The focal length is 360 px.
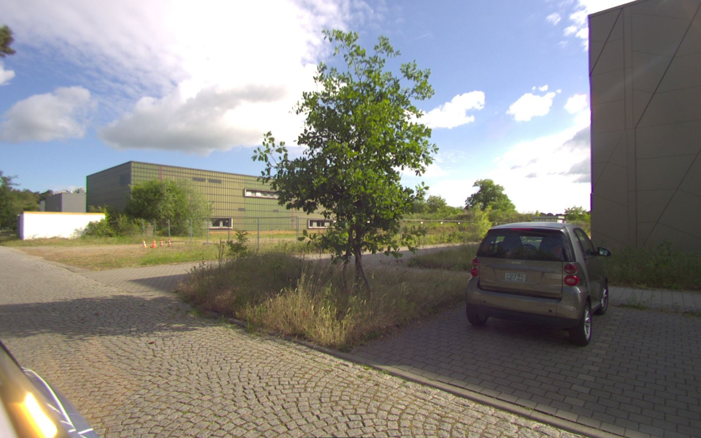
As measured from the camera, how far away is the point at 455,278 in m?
8.28

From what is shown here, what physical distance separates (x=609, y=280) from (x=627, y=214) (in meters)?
13.0

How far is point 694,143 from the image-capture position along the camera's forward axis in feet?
43.5

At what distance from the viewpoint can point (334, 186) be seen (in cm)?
777

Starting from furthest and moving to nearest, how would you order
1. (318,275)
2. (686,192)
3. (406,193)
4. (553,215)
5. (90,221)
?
(553,215)
(90,221)
(686,192)
(318,275)
(406,193)

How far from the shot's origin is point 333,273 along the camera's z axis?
8487 mm

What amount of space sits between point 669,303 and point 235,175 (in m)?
62.4

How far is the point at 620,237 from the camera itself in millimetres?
14793

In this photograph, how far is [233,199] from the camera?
6269 centimetres

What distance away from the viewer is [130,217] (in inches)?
1500

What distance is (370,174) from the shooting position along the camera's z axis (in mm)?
6316

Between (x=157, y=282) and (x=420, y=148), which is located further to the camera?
(x=157, y=282)

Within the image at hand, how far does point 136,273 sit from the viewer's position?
39.3ft

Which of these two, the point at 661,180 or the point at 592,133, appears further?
the point at 592,133

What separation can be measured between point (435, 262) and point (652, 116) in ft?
34.6

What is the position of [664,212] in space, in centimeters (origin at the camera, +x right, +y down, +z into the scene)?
(1207, -18, 1375)

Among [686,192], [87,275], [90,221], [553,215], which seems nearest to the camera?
[87,275]

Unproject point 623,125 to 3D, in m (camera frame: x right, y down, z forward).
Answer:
(11.15, -3.61, 14.59)

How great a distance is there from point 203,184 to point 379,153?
56.5 m

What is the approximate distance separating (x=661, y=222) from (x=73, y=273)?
21.0m

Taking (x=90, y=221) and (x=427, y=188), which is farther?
(x=90, y=221)

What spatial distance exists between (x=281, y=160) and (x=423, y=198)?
117 inches

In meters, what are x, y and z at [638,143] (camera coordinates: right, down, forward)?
(11.50, -2.83, 14.30)
